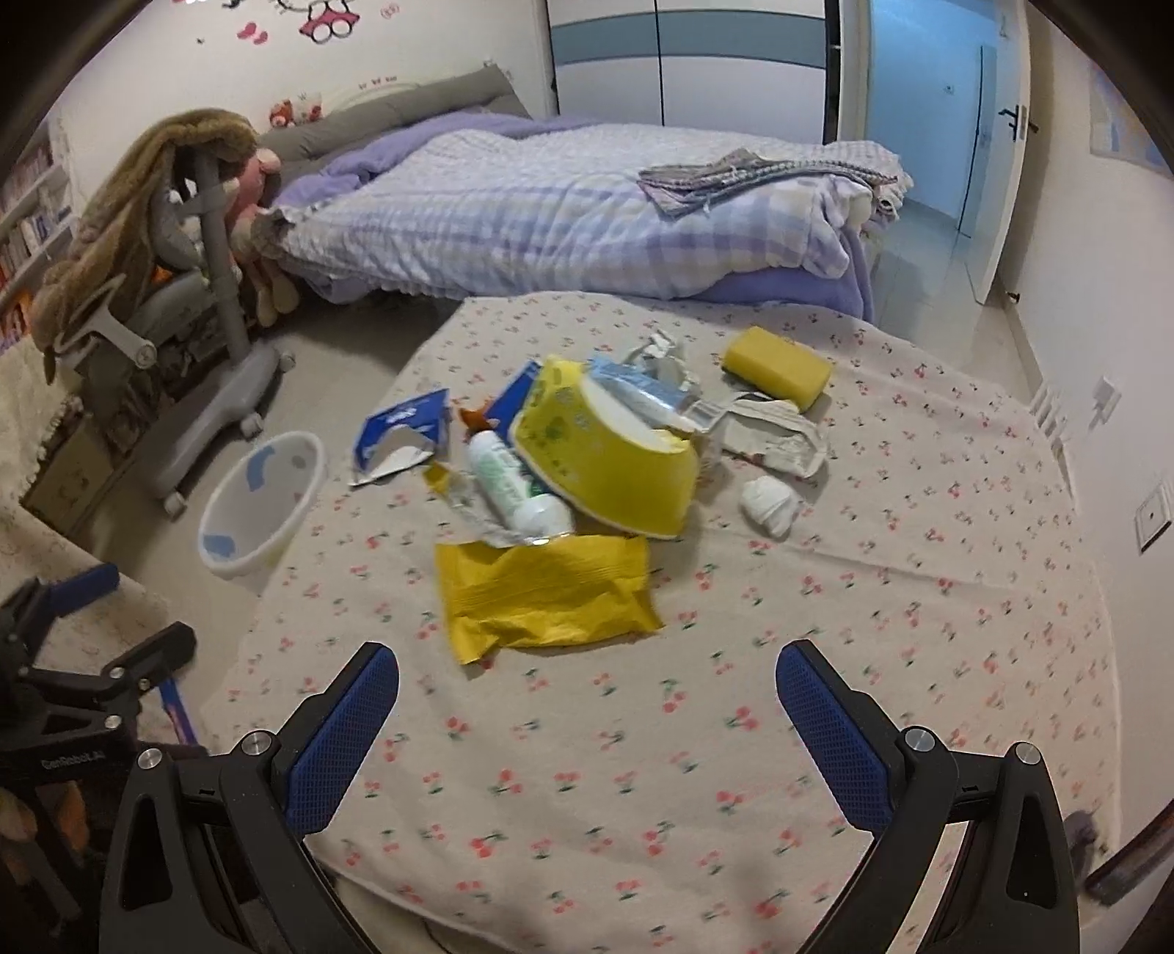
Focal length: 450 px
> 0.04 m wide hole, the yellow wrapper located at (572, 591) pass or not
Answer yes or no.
No.
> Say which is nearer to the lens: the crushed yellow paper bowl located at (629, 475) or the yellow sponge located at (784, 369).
The crushed yellow paper bowl.
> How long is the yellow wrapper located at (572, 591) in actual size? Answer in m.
0.120 m.
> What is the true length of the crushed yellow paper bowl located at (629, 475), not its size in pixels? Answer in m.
0.119 m.
